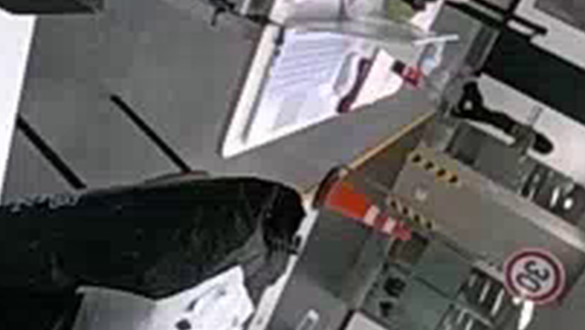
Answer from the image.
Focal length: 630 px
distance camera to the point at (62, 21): 1.67 meters
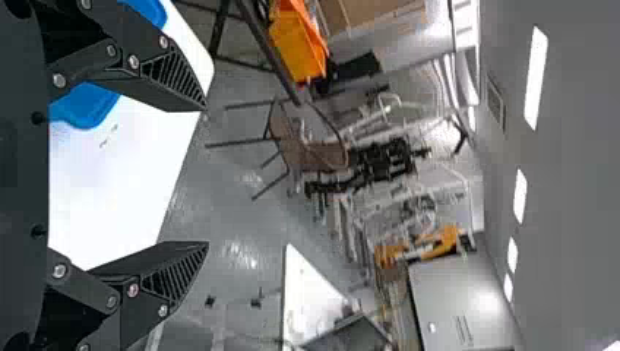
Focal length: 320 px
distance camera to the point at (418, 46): 4.71 meters
